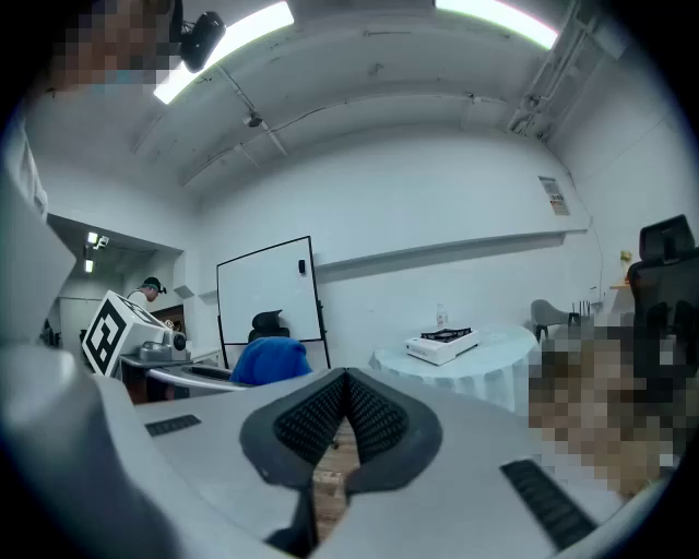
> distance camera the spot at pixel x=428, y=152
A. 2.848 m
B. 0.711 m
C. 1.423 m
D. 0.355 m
C
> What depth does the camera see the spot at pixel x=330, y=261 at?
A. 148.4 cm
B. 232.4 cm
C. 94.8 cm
A
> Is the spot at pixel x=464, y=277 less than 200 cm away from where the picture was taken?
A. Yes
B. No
A
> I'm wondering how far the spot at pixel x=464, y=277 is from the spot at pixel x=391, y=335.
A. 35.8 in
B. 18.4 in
A
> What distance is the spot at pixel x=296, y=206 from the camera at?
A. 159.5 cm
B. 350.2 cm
A
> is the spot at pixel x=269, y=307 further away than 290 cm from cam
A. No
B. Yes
A
